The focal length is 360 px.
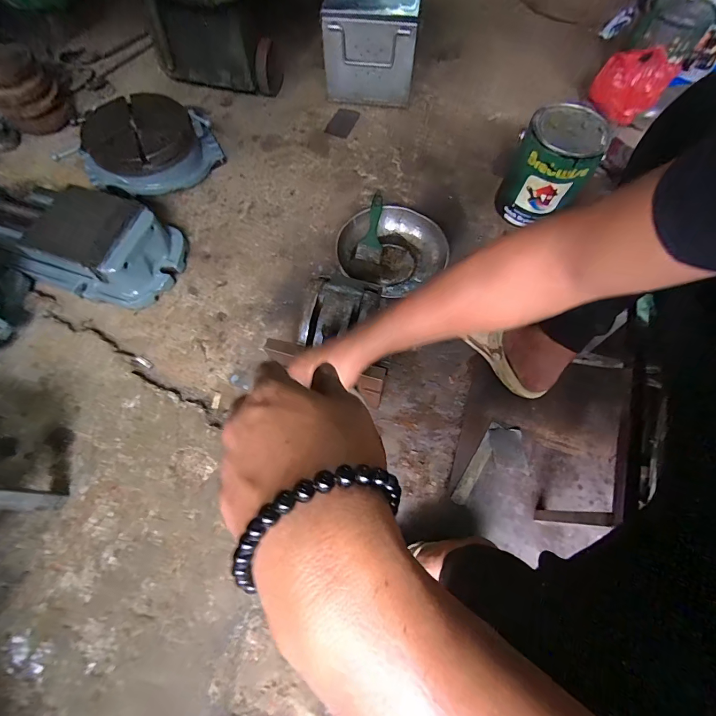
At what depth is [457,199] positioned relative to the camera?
3.163 ft

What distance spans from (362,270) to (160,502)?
0.61m

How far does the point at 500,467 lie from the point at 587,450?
0.583ft

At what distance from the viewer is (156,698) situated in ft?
1.72

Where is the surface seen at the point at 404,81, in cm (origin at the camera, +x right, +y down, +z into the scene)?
(13.8, -82.5, 106.9)

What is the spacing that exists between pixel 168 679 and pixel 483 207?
3.799 feet

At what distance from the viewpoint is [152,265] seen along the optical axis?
2.611 ft

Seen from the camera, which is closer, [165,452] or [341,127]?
[165,452]

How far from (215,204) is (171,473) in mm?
687

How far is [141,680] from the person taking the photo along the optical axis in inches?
20.76

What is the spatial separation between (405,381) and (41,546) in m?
0.69

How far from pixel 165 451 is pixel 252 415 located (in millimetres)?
596

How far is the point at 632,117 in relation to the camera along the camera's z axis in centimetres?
103.9

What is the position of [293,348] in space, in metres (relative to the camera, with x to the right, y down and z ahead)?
(-0.101, -0.016, 0.564)

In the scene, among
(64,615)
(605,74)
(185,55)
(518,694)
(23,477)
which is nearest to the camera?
(518,694)

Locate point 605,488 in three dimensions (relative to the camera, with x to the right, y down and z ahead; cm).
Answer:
(45.4, 24.0, 65.8)

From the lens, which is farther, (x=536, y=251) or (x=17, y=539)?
(x=17, y=539)

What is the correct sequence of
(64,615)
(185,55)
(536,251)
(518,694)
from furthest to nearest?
(185,55) → (64,615) → (536,251) → (518,694)

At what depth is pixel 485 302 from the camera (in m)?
0.33

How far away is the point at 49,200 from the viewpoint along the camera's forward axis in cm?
87.4

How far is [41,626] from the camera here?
0.54 metres

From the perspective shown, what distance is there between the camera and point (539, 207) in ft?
2.71
